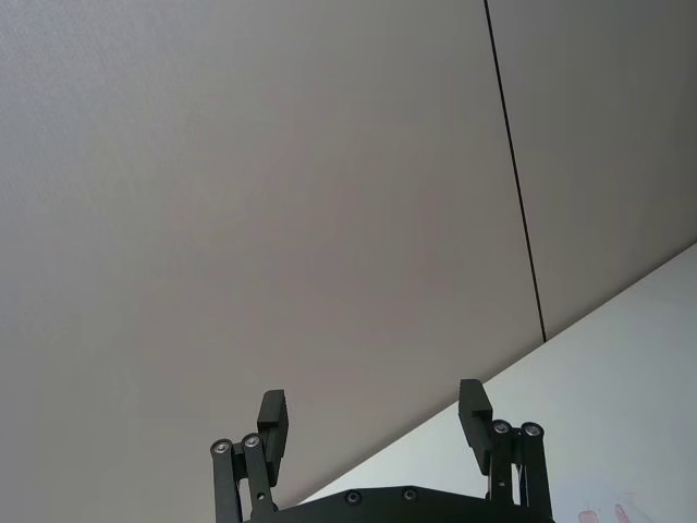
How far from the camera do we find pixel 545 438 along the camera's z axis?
357mm

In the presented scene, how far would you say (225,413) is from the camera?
1.237 feet

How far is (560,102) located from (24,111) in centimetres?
52.9

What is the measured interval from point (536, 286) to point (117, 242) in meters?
0.472

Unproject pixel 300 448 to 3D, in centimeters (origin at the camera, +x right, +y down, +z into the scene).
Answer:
(-4.6, 18.0, 41.6)

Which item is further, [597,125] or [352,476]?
[597,125]

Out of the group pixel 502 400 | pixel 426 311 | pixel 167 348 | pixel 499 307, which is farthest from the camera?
pixel 499 307

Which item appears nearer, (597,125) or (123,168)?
(123,168)

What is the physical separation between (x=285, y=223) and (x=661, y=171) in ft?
1.944

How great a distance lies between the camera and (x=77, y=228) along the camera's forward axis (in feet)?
0.998

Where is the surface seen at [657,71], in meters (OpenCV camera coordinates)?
(0.429, -0.266, 0.587)

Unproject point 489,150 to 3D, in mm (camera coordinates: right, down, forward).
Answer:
(156, -124, 470)

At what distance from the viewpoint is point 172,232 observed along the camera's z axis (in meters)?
0.334

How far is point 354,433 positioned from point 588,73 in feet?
1.670

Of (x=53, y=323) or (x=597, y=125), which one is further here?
(x=597, y=125)

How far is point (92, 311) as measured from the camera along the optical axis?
317 millimetres

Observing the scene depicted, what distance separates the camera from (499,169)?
0.480 m

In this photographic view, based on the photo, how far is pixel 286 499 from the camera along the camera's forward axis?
0.420 m

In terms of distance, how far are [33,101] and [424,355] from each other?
40.7cm

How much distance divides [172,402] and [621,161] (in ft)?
2.047

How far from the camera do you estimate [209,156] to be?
1.107 feet

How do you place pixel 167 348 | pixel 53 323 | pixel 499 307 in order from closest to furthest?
pixel 53 323 < pixel 167 348 < pixel 499 307

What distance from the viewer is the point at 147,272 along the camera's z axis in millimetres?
330
